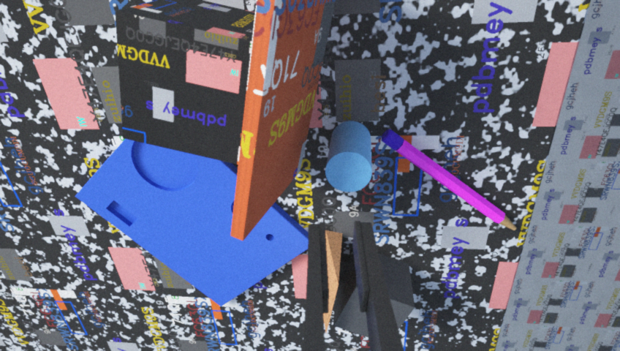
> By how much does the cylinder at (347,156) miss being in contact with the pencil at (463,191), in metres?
~0.007m
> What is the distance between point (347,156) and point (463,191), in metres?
~0.103m
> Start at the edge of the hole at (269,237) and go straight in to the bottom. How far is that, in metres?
~0.007m
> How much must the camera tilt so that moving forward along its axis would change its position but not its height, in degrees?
~59 deg
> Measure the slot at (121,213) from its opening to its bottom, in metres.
~0.005m
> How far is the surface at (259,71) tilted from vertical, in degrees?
~77 deg
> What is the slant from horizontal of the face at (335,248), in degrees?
~90 deg
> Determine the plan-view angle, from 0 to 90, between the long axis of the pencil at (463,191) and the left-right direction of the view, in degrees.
~35 deg
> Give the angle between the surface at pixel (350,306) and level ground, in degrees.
~1 deg
